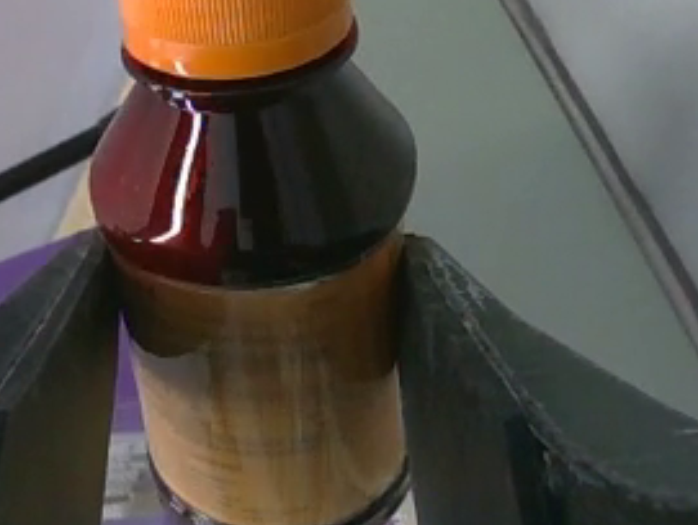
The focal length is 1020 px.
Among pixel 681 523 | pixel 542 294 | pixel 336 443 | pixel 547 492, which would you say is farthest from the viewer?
pixel 542 294

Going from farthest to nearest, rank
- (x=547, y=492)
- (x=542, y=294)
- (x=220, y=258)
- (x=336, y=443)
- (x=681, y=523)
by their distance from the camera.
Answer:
(x=542, y=294) > (x=336, y=443) > (x=220, y=258) > (x=547, y=492) > (x=681, y=523)

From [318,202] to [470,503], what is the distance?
0.038 m

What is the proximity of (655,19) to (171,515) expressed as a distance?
13.9cm

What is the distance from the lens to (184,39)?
109 mm

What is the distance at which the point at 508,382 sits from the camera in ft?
0.305

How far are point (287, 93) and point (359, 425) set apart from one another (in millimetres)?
54

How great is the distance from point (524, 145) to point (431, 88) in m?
0.024

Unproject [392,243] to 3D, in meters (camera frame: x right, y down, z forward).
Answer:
(0.005, -0.003, 0.134)

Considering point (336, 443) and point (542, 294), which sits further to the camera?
point (542, 294)

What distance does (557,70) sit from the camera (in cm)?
23.8

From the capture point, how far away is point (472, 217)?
8.13 inches

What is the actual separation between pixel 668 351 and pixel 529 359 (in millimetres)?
124

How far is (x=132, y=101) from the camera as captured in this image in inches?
4.84

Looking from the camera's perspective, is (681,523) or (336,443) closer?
(681,523)

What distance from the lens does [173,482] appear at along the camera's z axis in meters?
0.158

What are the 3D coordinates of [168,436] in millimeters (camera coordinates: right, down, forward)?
(-27, 25, 151)

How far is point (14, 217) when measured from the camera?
2.048 ft

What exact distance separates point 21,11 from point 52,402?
0.411 metres

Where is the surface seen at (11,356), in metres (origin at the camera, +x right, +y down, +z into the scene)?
(-0.032, 0.009, 0.095)

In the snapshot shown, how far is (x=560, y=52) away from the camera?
238 millimetres

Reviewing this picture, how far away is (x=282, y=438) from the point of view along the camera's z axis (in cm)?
14.3
